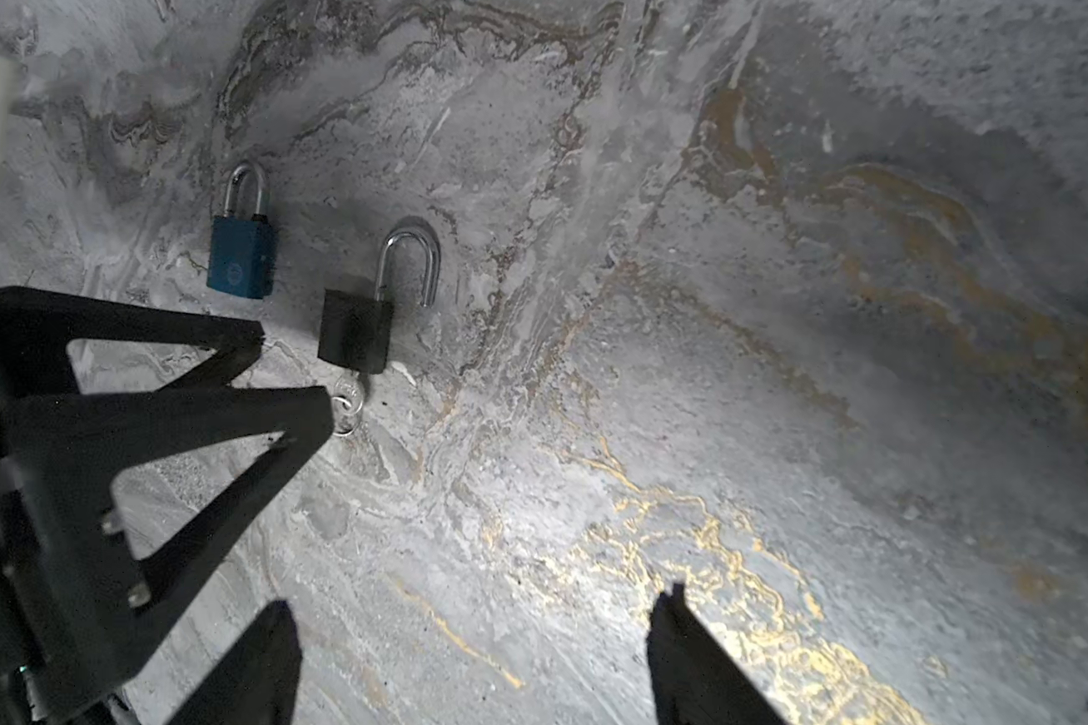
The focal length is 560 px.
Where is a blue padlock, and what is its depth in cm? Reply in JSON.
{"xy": [242, 238], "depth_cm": 26.6}
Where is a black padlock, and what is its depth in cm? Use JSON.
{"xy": [353, 332], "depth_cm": 22.7}
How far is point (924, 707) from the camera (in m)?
0.135
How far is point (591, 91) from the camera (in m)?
0.185
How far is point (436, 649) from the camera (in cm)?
21.5
